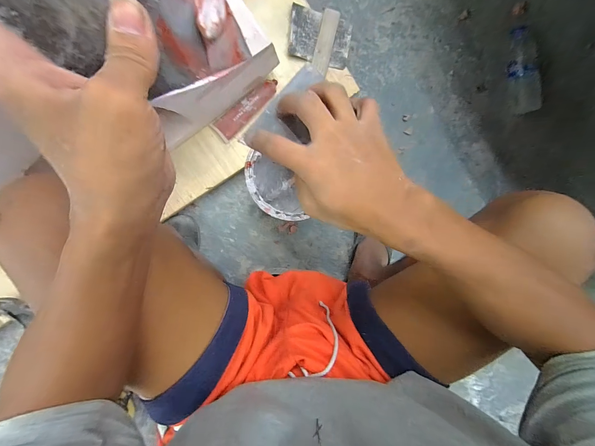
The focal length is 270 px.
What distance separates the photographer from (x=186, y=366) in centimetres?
31.6

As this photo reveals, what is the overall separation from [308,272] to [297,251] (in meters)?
0.140

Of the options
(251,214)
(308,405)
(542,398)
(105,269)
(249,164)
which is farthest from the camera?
(251,214)

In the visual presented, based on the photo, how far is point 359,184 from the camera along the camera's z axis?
0.218 meters

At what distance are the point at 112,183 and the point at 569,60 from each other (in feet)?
3.665

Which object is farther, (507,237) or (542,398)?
(507,237)

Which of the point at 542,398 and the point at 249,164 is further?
the point at 249,164

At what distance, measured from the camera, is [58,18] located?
13.1 centimetres

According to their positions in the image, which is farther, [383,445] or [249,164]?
[249,164]

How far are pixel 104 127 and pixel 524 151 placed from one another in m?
1.114

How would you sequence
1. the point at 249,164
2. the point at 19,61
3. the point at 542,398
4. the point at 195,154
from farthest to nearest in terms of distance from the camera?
the point at 195,154 > the point at 249,164 > the point at 542,398 > the point at 19,61

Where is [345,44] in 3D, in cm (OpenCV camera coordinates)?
(11.4, -42.3, 64.0)

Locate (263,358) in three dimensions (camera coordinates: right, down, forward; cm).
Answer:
(-4.6, 18.5, 36.9)

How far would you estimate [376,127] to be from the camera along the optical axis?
0.245 metres

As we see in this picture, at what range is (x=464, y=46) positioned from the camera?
72.9 cm

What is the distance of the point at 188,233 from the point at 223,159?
190 millimetres

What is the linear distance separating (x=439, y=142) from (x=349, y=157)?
63.7cm

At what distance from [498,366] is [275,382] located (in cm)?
76.5

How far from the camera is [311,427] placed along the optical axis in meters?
0.271

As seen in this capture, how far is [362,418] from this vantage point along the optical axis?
27.0 centimetres

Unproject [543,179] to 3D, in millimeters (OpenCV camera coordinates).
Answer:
(761, -135, 836)

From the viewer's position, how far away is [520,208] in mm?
315

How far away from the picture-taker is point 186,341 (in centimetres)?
32.2
